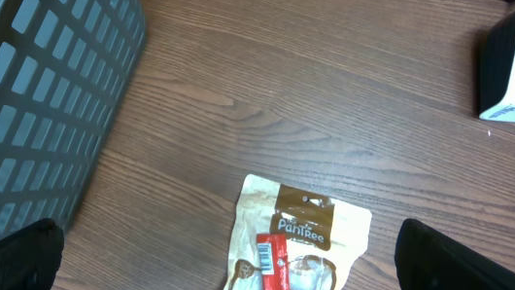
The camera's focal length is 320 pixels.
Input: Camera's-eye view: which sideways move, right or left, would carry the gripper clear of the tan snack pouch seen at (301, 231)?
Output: left
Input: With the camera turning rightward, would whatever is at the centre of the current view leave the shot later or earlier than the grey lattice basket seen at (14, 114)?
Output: later
